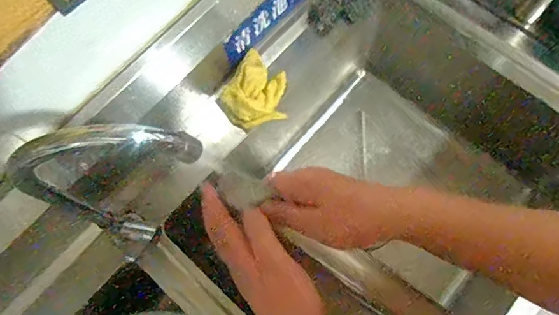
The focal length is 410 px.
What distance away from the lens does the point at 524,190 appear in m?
0.705

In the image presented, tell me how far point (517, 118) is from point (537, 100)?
45 millimetres

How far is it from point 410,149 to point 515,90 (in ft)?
0.775

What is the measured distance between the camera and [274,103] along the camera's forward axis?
59.8 cm

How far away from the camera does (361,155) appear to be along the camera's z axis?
83.0 cm

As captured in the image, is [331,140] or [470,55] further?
[331,140]

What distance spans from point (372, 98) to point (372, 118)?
41 millimetres

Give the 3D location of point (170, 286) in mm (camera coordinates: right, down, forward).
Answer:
(-143, 169, 544)

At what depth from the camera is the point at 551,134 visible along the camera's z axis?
629 millimetres

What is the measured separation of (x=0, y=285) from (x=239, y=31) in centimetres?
45.3

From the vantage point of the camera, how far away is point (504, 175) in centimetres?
71.8

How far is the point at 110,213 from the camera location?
0.503 m

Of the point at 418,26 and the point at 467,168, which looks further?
the point at 467,168

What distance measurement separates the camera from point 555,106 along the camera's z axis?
0.605 m

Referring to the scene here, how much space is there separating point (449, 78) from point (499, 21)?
0.109 meters

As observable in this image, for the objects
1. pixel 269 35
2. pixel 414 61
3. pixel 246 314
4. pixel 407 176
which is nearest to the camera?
pixel 246 314

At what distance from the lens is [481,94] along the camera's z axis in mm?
670

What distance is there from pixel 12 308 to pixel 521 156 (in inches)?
30.69

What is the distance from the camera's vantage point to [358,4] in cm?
67.4

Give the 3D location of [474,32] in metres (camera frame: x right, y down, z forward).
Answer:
(0.302, -0.194, 0.642)

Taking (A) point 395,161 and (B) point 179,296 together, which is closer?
(B) point 179,296

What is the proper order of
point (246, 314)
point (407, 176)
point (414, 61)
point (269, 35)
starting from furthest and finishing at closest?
point (407, 176)
point (414, 61)
point (269, 35)
point (246, 314)

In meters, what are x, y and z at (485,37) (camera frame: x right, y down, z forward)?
(0.317, -0.184, 0.638)
